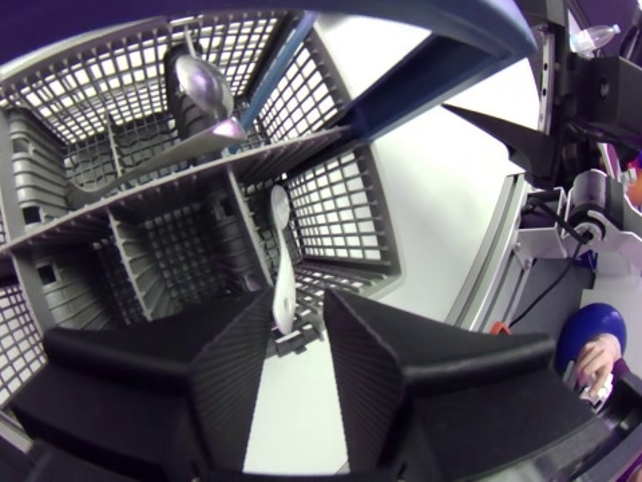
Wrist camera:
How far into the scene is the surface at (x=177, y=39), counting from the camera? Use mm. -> 107 mm
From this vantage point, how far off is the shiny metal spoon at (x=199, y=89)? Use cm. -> 9.0 cm
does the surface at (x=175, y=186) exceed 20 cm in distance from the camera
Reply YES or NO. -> NO
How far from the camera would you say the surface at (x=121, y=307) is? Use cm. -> 17.8 cm
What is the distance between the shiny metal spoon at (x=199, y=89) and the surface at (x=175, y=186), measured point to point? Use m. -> 0.039 m
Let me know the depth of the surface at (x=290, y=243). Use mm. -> 224 mm
